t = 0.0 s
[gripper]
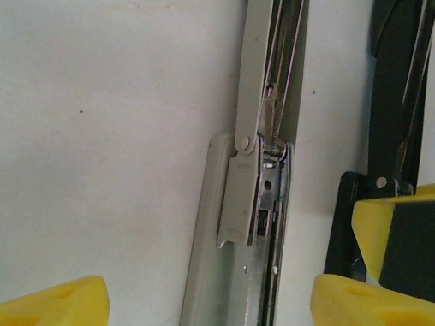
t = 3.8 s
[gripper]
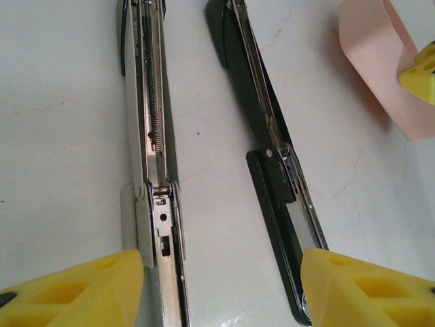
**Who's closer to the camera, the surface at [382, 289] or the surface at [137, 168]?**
The surface at [382, 289]

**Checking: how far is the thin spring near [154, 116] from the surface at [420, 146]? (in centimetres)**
About 42.3 centimeters

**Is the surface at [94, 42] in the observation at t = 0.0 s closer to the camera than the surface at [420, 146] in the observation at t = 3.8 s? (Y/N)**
Y

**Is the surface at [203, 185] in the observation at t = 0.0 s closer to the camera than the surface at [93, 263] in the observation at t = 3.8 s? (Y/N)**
N

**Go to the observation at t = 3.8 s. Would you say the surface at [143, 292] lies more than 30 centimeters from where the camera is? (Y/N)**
N

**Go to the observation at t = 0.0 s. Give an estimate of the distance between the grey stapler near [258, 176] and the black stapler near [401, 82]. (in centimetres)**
About 11.5 centimeters

